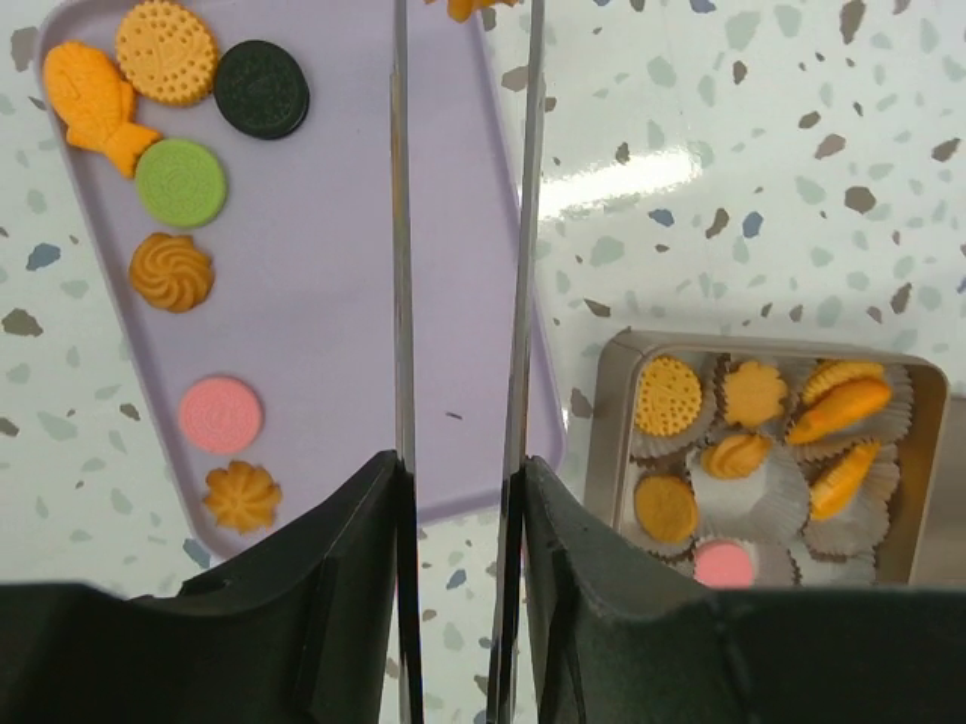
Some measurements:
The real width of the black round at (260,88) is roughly 5 centimeters.
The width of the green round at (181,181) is 5 centimeters.
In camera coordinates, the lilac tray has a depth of 33 centimeters.
